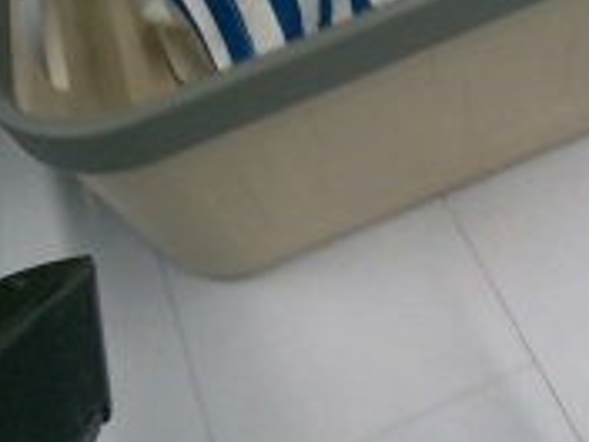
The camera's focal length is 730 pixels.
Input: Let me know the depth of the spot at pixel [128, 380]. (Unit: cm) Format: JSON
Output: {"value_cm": 22.7}
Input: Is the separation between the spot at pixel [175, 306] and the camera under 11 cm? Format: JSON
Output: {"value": false}
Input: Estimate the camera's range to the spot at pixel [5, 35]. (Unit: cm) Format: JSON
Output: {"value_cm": 19.4}
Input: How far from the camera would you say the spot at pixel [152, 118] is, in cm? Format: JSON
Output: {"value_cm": 15.6}
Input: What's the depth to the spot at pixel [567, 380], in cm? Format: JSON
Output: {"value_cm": 18.7}
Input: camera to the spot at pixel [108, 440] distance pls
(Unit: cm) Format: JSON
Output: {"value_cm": 21.8}
